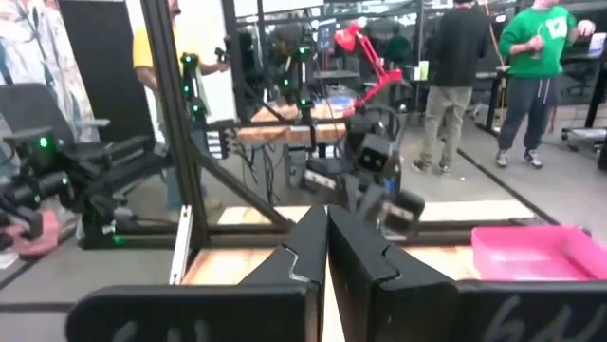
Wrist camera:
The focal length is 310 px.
distance camera the point at x=553, y=132
Give it in m.
Answer: 3.91 m
Looking at this photo, is the point at x=358, y=198 farther from the camera than the point at x=104, y=139?
Answer: nope
What's farther from the viewpoint: the point at x=484, y=119 or the point at x=253, y=195?
Answer: the point at x=484, y=119
distance camera the point at x=535, y=81
Give it in m.
Answer: 2.69 m
